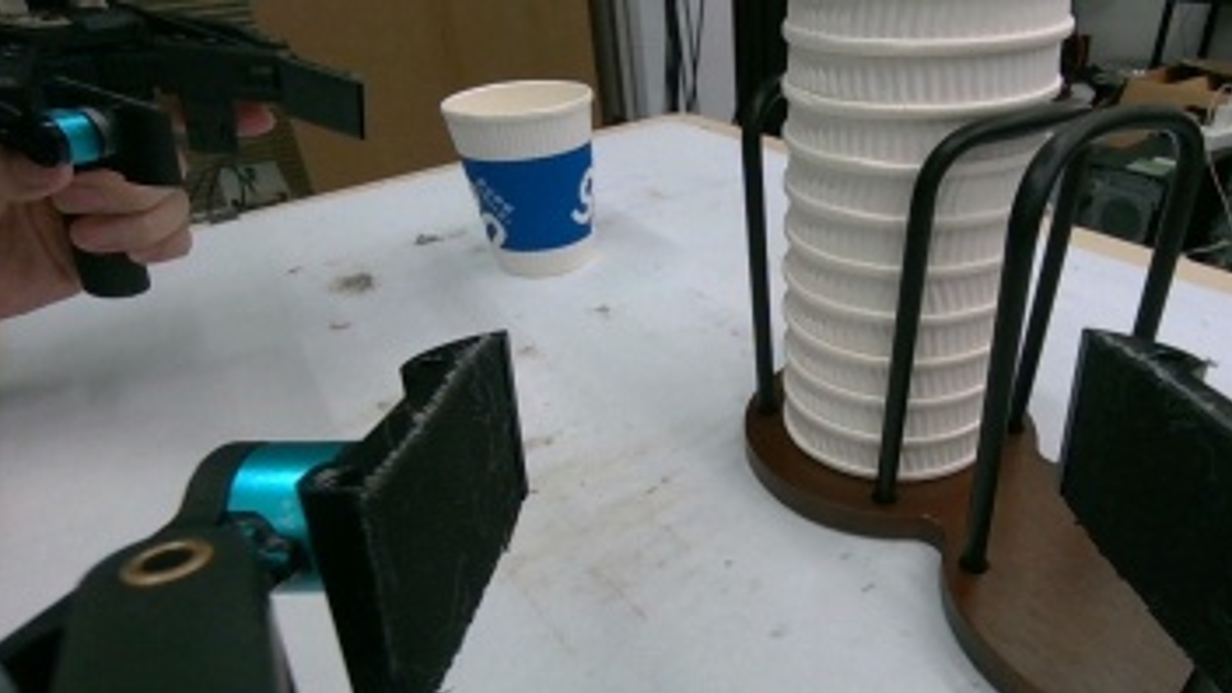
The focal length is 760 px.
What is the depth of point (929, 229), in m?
0.196
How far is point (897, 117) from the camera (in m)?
0.188
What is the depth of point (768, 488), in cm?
27.0
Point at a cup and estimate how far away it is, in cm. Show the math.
Position in the image: (516, 120)
Opposite edges: (469, 180), (588, 176)
Size in pixels = √((588 − 469)² + (180 − 176)²) = 119 px
Actual size ≈ 6.2 cm
Distance from the camera = focal length × actual size ÷ size in pixels = 760 × 6.2 ÷ 119 = 39.6 cm
